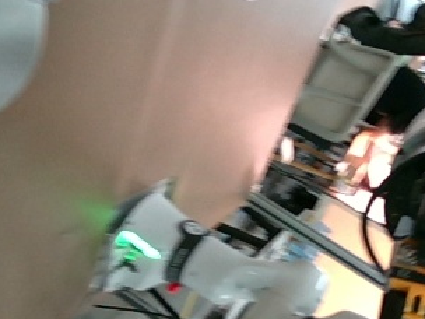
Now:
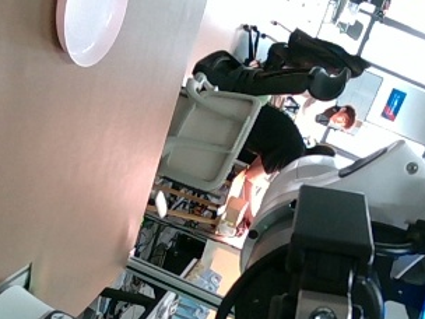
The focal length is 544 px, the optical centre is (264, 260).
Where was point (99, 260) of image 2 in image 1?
[227, 188]
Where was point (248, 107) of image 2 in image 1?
[384, 62]
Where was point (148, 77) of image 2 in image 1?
[297, 19]
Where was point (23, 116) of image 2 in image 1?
[189, 40]
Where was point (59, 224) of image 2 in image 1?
[200, 146]
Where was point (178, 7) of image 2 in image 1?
out of view
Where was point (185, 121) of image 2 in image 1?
[320, 71]
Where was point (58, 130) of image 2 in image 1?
[213, 58]
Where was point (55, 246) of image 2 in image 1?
[193, 166]
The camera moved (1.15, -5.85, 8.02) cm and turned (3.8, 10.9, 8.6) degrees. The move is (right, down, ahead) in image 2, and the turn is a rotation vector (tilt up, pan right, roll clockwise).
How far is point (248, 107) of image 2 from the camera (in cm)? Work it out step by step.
Same point in image 1: (384, 62)
Lens distortion: small
Without the rotation = (384, 62) rotated by (-3.8, -10.9, -8.6) degrees = (251, 98)
Shift in y = 98 − 107 = -9 px, too small to triangulate
Estimated depth ≈ 215.2 cm
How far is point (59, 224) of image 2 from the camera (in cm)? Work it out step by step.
Same point in image 1: (200, 146)
Lens distortion: small
Without the rotation = (200, 146) rotated by (-3.8, -10.9, -8.6) degrees = (79, 198)
Shift in y = 198 − 224 = -26 px
Pixels from centre = 198 − 260 = -62 px
Depth = (focal length × move down − pixels from centre × move ahead) ÷ shift = (544 × (-5.85) − (-62) × 8.02) ÷ (-26) = (-3182.4 − (-497.24)) ÷ (-26) = -2685.16 ÷ (-26) = 103.3 cm
